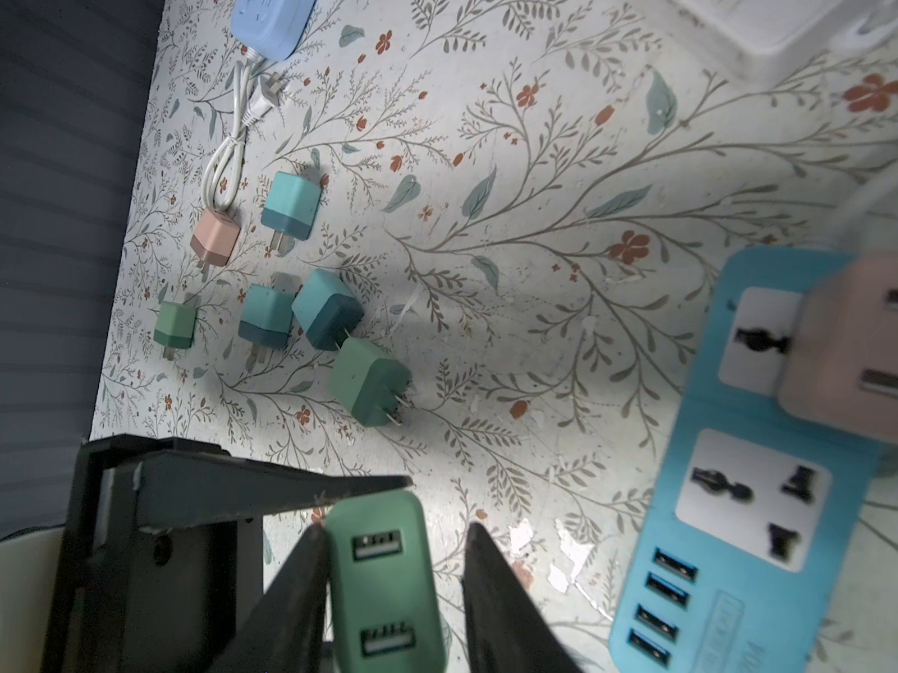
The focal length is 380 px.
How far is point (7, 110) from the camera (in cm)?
51.3
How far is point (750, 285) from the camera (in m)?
0.13
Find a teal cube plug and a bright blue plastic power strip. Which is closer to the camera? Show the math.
Teal cube plug: pixel (268, 304), depth ≈ 31.3 cm
Bright blue plastic power strip: pixel (268, 24), depth ≈ 35.0 cm
Depths: 31.3 < 35.0
Answer: teal cube plug
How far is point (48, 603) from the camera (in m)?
0.11
